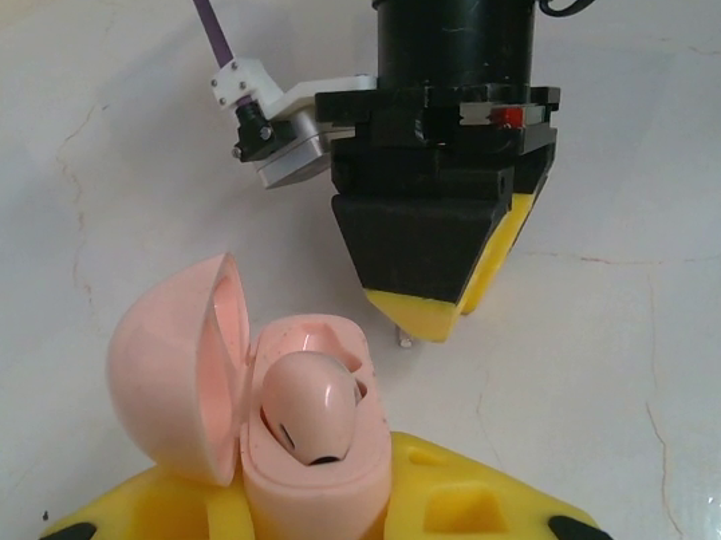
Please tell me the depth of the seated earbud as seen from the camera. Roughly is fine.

The distance from the camera to the seated earbud is 67 mm.

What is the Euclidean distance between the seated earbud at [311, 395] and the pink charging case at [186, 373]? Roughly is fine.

The real-world distance between the seated earbud at [311, 395] and the pink charging case at [186, 373] is approximately 16 mm.

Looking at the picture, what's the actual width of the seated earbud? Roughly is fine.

For the seated earbud, the width is 13 mm.

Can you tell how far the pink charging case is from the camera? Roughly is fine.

Relative to the camera, the pink charging case sits at a depth of 61 mm.

